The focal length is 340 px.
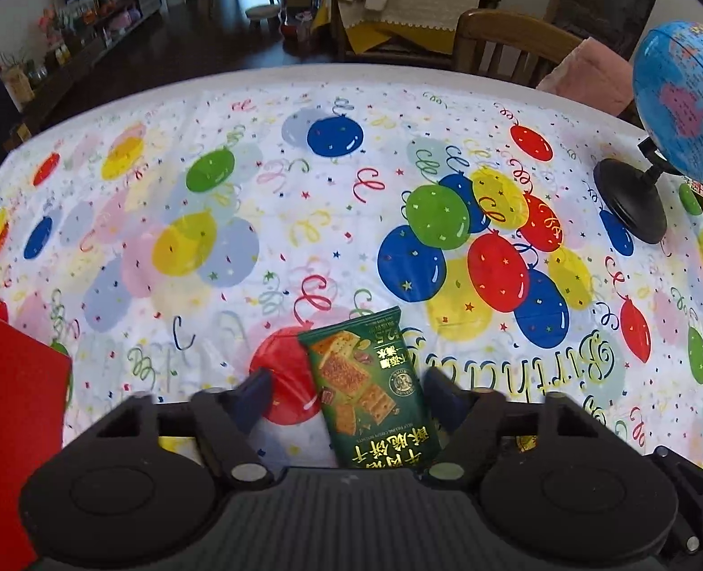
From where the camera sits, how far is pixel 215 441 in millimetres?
70

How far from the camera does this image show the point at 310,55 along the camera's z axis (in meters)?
1.674

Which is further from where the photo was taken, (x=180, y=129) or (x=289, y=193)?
(x=180, y=129)

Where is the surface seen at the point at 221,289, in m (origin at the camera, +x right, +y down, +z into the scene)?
(-0.073, 0.002, 0.180)

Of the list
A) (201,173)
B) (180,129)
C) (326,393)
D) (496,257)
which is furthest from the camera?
(180,129)

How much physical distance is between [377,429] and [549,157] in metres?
0.264

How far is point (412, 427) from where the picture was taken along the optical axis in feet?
0.460

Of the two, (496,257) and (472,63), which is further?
(472,63)

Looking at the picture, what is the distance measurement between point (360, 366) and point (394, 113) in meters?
0.212

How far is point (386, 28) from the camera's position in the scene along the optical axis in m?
1.304

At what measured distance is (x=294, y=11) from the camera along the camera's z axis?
1.803m

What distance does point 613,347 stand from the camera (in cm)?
17.0

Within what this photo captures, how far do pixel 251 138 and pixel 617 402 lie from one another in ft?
1.051

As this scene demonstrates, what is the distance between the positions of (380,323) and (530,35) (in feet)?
2.113

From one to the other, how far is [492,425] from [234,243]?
170mm

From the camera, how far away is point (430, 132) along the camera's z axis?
24.6cm

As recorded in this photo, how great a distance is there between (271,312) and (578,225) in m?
0.227

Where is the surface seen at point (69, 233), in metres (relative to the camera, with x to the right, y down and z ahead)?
(-0.225, -0.043, 0.197)

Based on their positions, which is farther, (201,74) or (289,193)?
(201,74)

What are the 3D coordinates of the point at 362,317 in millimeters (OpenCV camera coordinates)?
(6, 16, 171)

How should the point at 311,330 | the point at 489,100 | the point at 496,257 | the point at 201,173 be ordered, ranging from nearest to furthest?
the point at 311,330 < the point at 496,257 < the point at 201,173 < the point at 489,100

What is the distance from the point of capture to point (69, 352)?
156 mm

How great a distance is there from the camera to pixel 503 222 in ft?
0.685
